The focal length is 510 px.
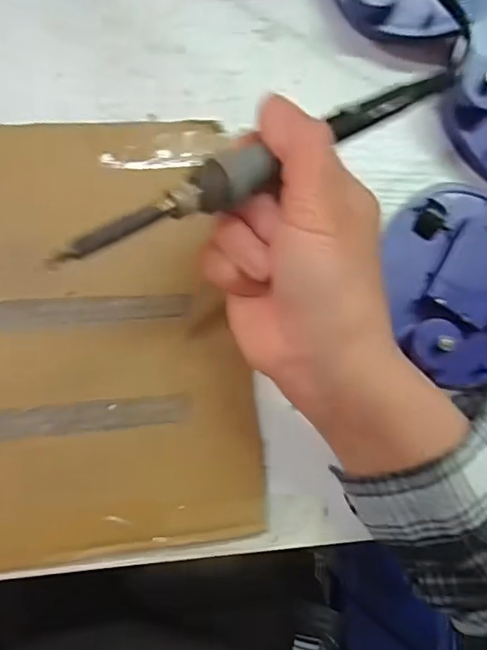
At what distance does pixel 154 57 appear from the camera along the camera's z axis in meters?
0.304

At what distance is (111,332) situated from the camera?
10.49 inches

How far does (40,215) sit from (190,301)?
8.9 centimetres

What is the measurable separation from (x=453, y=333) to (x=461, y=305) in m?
0.017

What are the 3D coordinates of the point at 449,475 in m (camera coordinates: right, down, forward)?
(0.088, 0.067, 0.223)

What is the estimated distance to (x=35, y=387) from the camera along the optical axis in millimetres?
251

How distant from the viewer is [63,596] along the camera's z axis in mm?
378

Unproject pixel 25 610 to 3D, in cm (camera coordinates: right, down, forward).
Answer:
(-17.0, 22.3, 36.3)

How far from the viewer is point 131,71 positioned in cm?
30.0

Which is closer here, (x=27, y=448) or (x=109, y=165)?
(x=27, y=448)

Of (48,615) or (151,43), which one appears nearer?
(151,43)

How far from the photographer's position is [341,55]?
1.071 feet

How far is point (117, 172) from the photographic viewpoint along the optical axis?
281 mm

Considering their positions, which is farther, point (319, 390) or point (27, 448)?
point (27, 448)

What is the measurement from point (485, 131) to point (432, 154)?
0.030 m

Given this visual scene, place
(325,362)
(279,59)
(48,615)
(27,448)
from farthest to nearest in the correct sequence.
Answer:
1. (48,615)
2. (279,59)
3. (27,448)
4. (325,362)

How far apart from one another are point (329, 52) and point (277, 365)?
8.12 inches

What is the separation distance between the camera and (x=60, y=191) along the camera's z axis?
27.0 centimetres

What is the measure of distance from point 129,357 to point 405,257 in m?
0.162

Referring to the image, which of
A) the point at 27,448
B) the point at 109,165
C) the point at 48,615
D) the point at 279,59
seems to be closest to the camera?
the point at 27,448

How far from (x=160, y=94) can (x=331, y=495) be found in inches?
9.58

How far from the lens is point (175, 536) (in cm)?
25.6

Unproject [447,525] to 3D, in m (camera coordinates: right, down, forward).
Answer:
(0.090, 0.091, 0.228)
